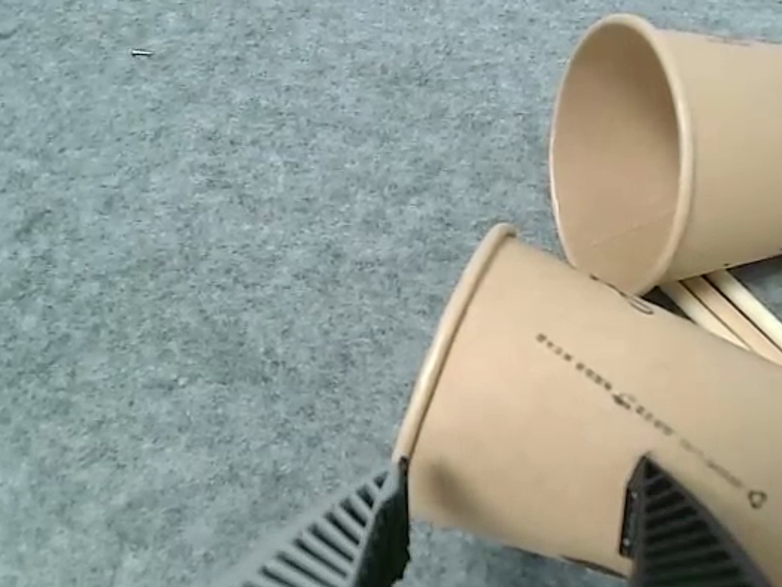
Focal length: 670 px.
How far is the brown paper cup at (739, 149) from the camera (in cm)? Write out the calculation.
Real size ≈ 5.5 cm
Edge pixels: (721, 266), (757, 43)
Size in the image = √((757 - 721)² + (266 - 43)²) = 226 px
Depth = focal length · real size / size in the image = 670 · 5.5 / 226 = 16.3 cm
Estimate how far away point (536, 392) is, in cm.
12.4
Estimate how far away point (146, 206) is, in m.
0.24
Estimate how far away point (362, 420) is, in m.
0.19
